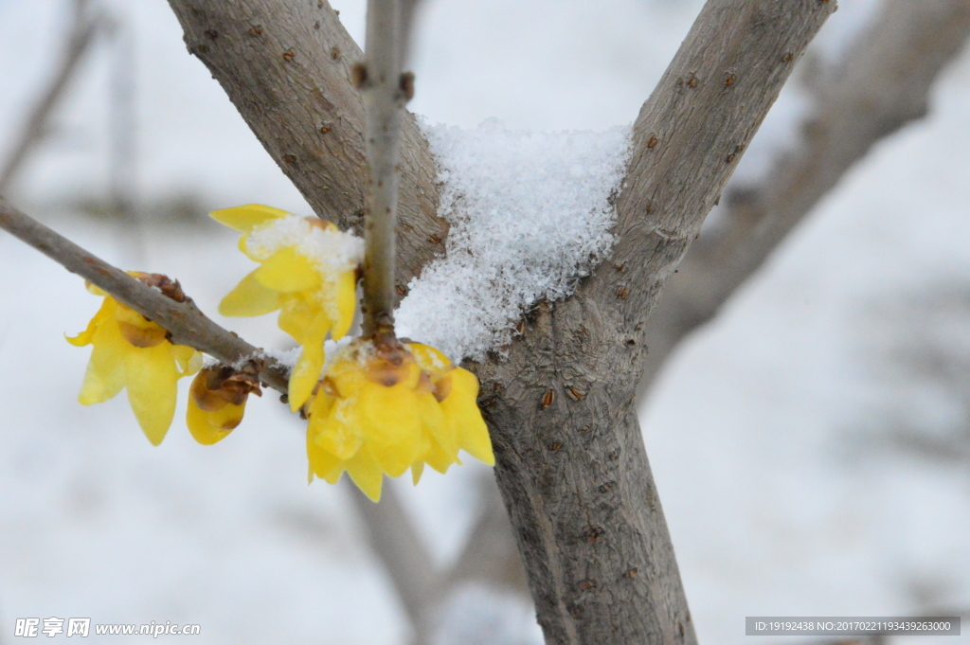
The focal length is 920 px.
Q1. I want to know how far the yellow flower located at 295,281 is from the camera.
A1. 5.0 inches

Q2. dist the yellow flower located at 295,281 to the yellow petal located at 152,388?
A2. 1.3 inches

Q3. If I'm looking through this camera, how far away is the clump of snow located at 512,230?
A3. 6.4 inches

Q4. What depth would a depth sensor at the camera report for the spot at pixel 664,166?
A4. 6.5 inches

